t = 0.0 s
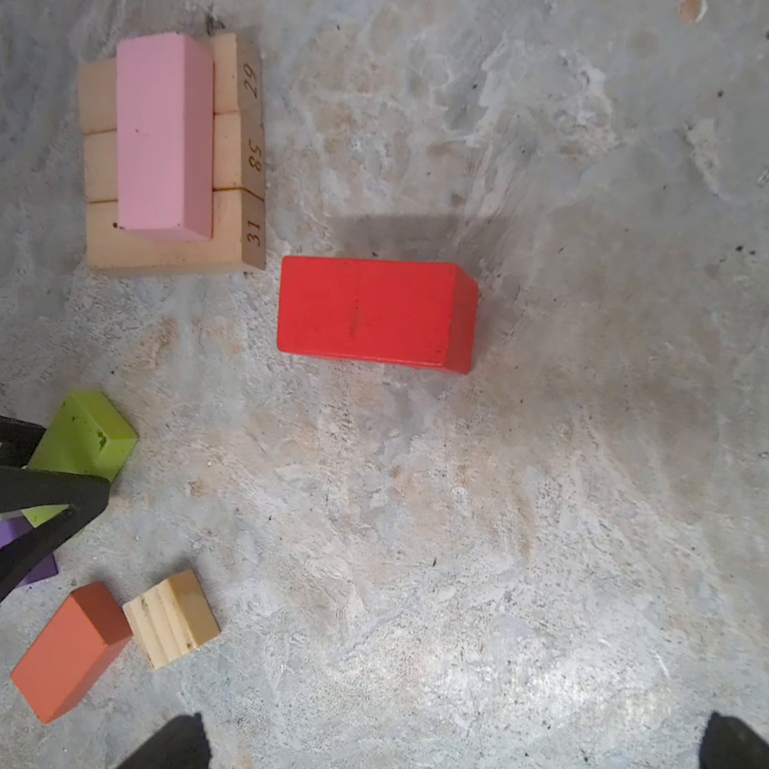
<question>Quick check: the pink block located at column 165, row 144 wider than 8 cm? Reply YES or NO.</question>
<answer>NO.</answer>
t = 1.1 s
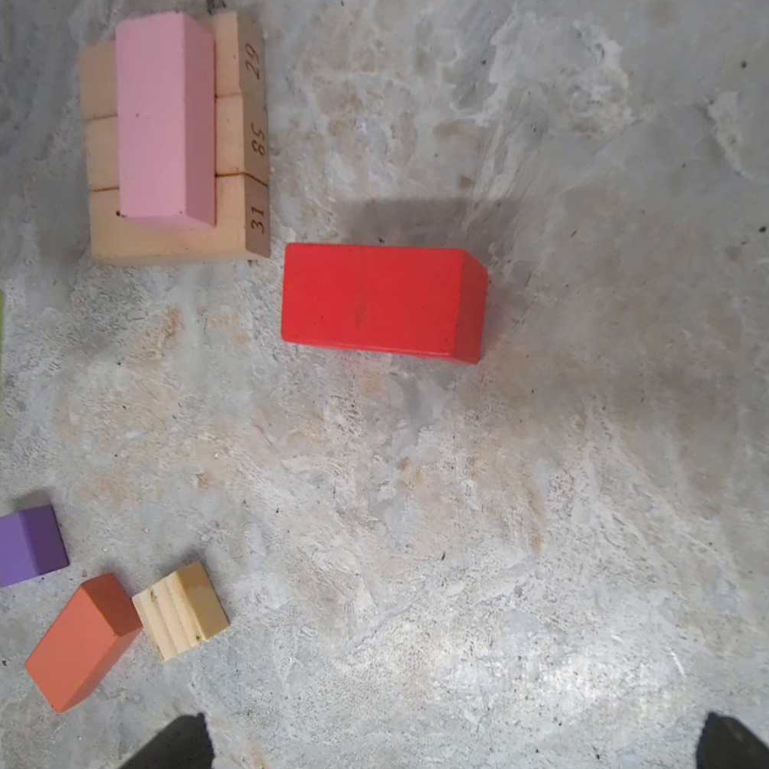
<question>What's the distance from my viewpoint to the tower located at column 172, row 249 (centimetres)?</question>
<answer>Approx. 19.7 cm.</answer>
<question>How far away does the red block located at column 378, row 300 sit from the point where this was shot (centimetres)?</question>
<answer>Approx. 15.8 cm.</answer>
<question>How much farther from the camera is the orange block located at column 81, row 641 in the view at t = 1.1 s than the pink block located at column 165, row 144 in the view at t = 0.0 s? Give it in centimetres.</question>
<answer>5.4 cm.</answer>
